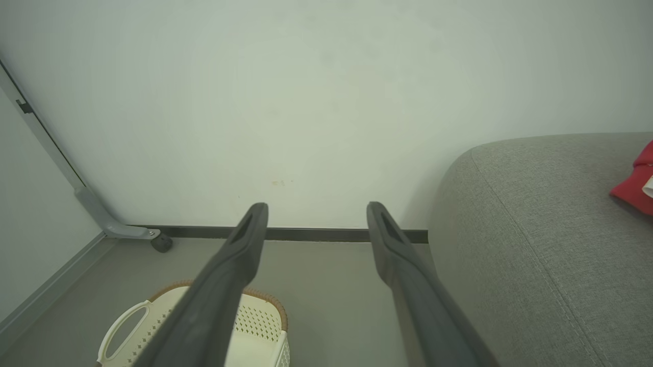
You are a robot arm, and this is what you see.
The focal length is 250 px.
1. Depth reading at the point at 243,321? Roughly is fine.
51 cm
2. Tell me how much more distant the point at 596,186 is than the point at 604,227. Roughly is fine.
4 cm
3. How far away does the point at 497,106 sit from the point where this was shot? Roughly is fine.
46 cm
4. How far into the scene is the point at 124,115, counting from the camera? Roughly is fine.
60 cm
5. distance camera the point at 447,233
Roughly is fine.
44 cm
